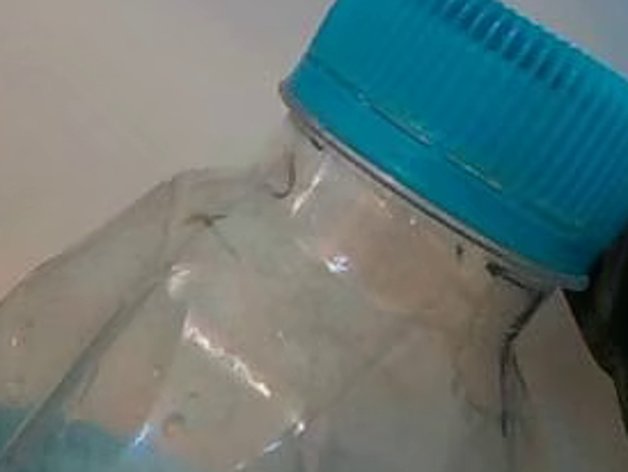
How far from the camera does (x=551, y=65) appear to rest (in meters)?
0.08

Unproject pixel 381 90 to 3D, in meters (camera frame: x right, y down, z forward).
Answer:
(0.006, -0.013, 0.081)

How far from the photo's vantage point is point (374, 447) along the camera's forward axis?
0.294 ft

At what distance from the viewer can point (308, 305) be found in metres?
0.09

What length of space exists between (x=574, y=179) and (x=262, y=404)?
0.03 meters

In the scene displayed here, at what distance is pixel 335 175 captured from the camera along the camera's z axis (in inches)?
3.41

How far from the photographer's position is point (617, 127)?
80 mm

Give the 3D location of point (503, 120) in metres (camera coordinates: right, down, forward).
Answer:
(0.015, -0.010, 0.078)

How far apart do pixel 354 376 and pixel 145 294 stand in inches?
0.84

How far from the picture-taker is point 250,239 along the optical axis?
89mm

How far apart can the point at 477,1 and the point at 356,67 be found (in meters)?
0.01

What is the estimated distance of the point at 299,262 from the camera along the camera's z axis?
8.9cm

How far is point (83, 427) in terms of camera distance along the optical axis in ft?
0.29

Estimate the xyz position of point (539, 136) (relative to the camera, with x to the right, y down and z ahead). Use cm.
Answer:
(1.8, -0.8, 7.9)

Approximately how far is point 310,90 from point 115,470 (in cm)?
3.9

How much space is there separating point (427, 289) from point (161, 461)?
2.9 cm

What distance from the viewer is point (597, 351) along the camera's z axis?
0.326 ft
